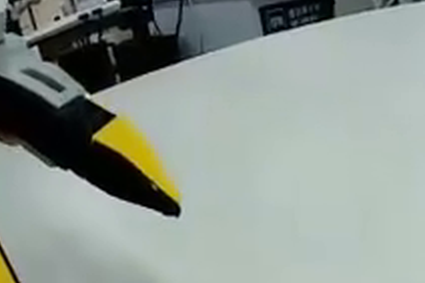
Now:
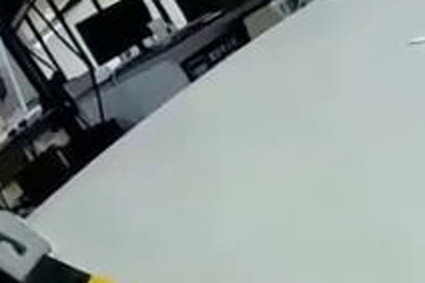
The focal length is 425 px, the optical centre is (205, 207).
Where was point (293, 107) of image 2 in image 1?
[377, 95]
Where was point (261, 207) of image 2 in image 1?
[328, 179]
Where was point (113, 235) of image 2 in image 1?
[163, 149]
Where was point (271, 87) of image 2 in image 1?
[358, 67]
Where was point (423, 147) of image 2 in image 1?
out of view
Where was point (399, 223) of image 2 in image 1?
out of view
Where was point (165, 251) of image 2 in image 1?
[217, 184]
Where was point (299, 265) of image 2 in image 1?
[356, 250]
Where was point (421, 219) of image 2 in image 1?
out of view
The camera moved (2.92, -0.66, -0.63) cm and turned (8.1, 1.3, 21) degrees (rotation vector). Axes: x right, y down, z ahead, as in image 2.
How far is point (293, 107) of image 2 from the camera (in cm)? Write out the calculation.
In image 1: (377, 95)
Lens distortion: too large to triangulate
Depth ≈ 37.8 cm
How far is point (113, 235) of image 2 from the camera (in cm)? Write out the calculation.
In image 1: (163, 149)
Lens distortion: small
Without the rotation = (163, 149) rotated by (-8.1, -1.3, -21) degrees = (147, 229)
Shift in x = 147 − 113 = 34 px
Pixels from centre = 147 − 205 = -58 px
Depth = (focal length × move right − pixels from centre × move ahead) ÷ shift = (425 × 2.92 − (-58) × (-0.63)) ÷ 34 = (1241 − 36.54) ÷ 34 = 1204.46 ÷ 34 = 35.4 cm
